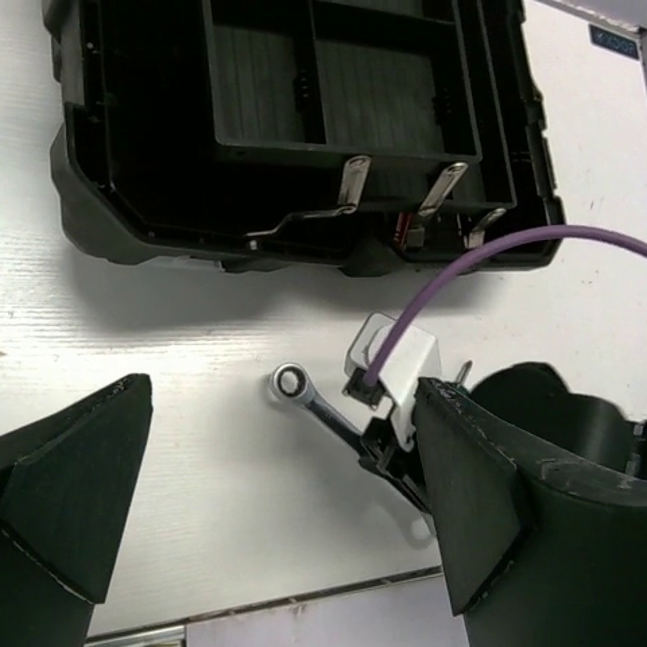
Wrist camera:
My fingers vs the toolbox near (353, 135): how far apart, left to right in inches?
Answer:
1.4 to the right
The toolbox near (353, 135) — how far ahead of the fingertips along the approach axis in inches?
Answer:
7.6
